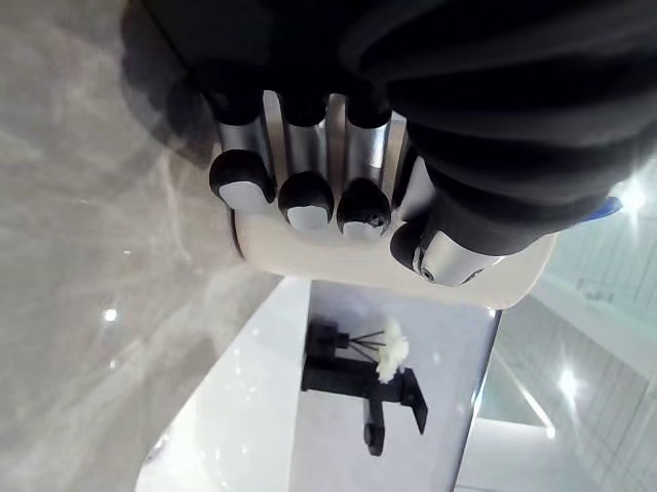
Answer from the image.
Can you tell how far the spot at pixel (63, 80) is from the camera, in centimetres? 6.4
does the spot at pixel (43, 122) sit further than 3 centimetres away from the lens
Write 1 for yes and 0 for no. 1
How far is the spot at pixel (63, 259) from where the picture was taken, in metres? 0.071
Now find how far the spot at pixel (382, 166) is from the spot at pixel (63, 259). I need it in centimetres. 9.4
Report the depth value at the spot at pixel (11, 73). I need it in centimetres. 5.4
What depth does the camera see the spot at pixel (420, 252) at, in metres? 0.100
